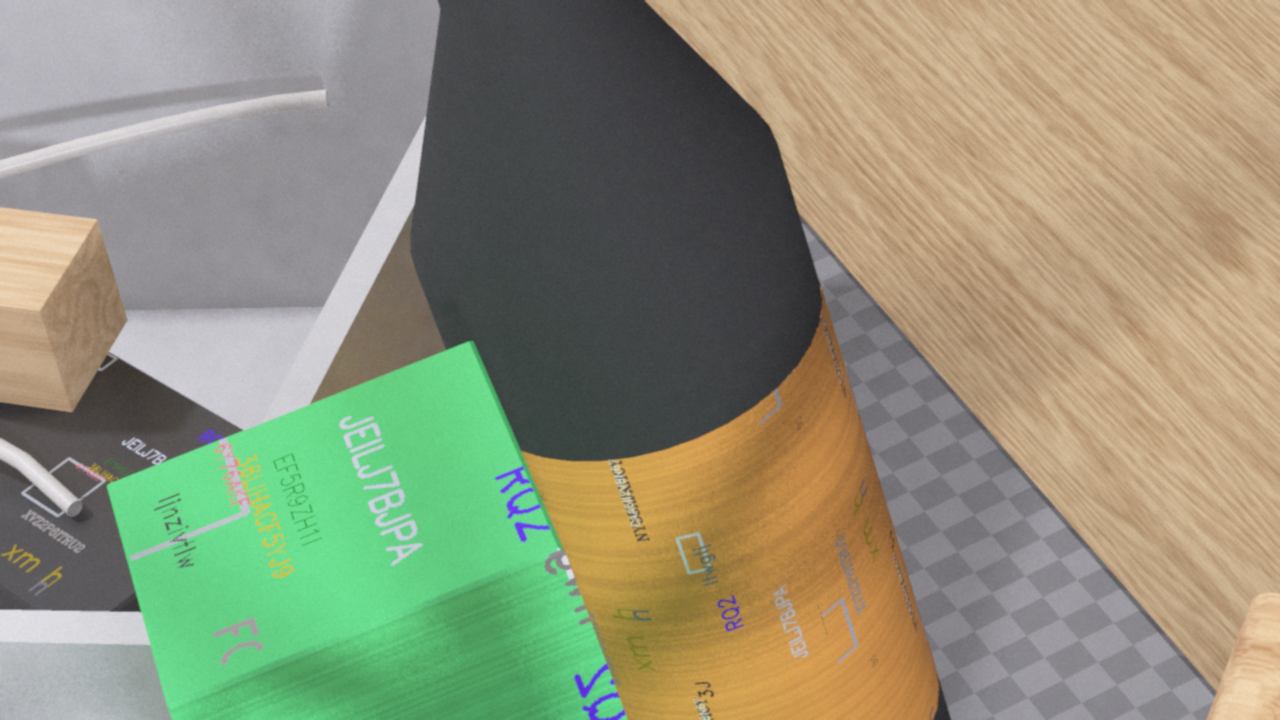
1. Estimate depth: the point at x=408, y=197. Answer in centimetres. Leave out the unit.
88.5
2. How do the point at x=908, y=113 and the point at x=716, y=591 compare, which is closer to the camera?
point at x=716, y=591
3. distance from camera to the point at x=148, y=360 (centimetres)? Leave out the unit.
106.9
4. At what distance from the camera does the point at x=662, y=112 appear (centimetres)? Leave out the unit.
71.6
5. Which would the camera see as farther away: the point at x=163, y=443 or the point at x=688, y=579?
point at x=163, y=443
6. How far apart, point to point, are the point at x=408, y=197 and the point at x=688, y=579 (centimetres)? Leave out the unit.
16.3
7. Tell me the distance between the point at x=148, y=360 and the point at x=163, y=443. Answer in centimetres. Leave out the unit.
16.2
